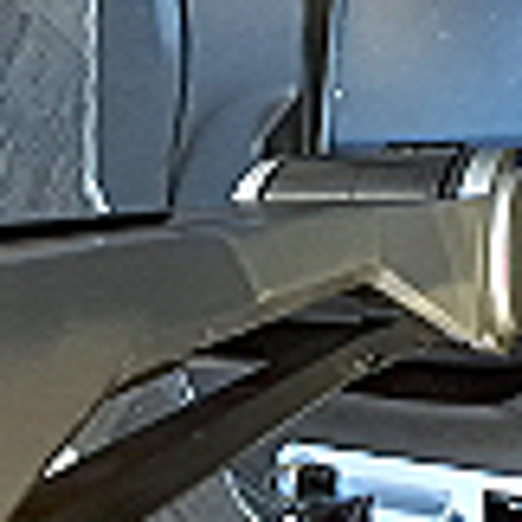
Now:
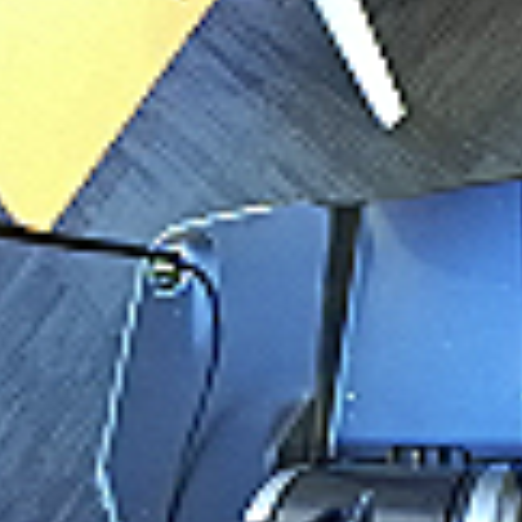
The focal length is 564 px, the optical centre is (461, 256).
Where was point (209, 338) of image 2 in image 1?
[178, 38]
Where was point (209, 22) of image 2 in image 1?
out of view
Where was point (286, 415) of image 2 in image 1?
[273, 110]
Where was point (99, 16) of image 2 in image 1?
out of view
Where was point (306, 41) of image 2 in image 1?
out of view
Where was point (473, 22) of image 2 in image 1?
out of view
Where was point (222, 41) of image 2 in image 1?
out of view
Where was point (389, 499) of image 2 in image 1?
[383, 171]
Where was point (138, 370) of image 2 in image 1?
[110, 75]
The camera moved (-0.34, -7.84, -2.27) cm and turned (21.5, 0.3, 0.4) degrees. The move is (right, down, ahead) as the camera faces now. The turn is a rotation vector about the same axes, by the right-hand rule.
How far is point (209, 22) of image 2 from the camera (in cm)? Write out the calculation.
Match in image 1: out of view, so can't triangulate
Depth by eye: about 103.1 cm
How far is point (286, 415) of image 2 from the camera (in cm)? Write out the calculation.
Match in image 1: (273, 110)
Lens distortion: small
With the camera's turn undone = (273, 110) rotated by (-21.5, -0.3, -0.4) degrees = (274, 326)
Shift in y = 326 - 415 = -89 px
Pixels from centre = 326 - 256 = 70 px
Depth = (focal length * move down - pixels from centre * move ahead) / shift = (564 * (-7.84) - 70 * (-2.27)) / (-89) = (-4421.76 - (-158.9)) / (-89) = -4262.86 / (-89) = 47.9 cm
